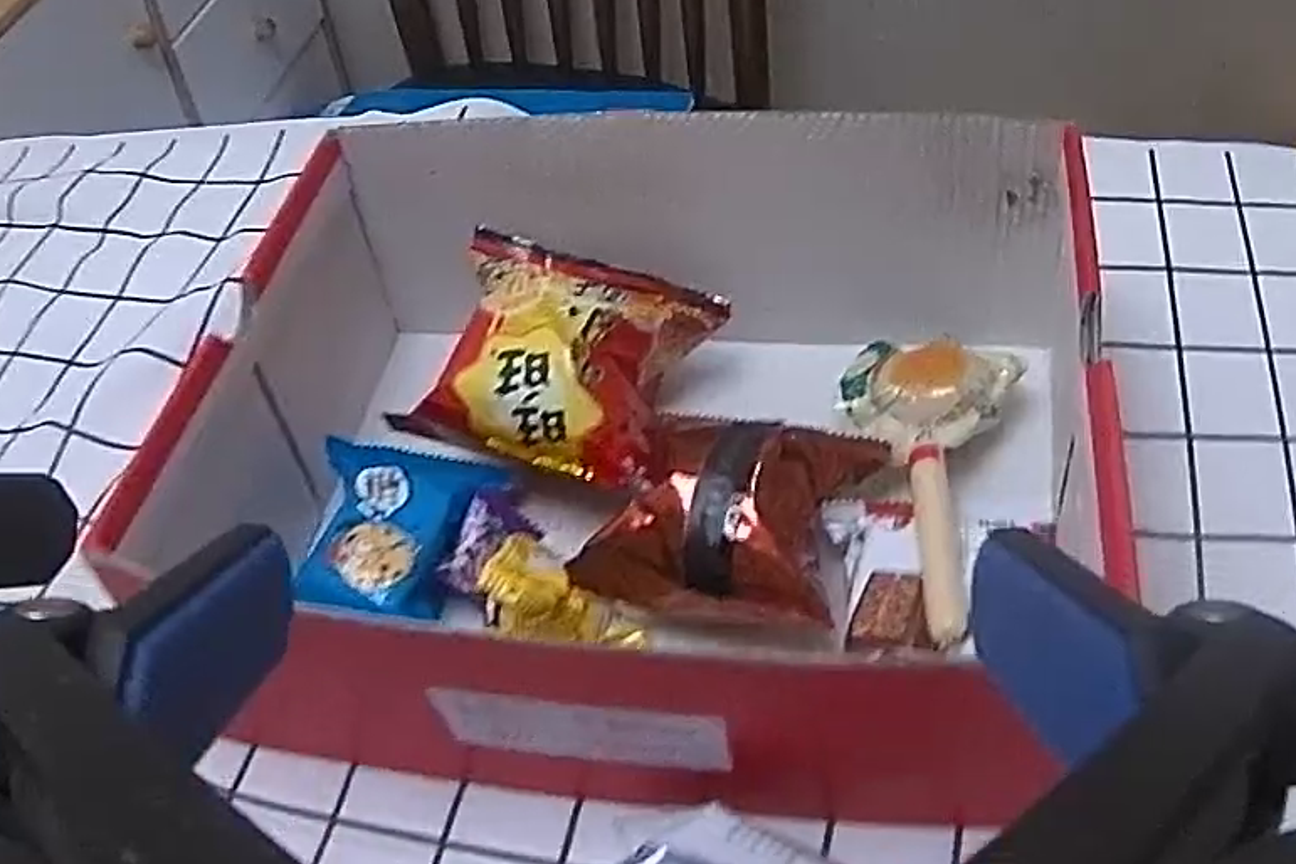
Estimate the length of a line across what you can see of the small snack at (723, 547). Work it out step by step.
Actual span: about 6.3 cm
Edges: (710, 621), (746, 423)
Span in the image = sqrt((746 - 710)^2 + (621 - 423)^2) = 201 px
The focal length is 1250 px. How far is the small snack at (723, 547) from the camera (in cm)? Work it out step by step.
Distance from the camera = focal length * actual span / span in the image = 1250 * 6.3 / 201 = 39.2 cm
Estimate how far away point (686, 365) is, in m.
0.49
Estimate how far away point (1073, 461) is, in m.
0.35
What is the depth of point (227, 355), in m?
0.39
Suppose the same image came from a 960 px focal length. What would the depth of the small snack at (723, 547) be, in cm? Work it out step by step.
Distance from the camera = focal length * actual span / span in the image = 960 * 6.3 / 201 = 30.1 cm
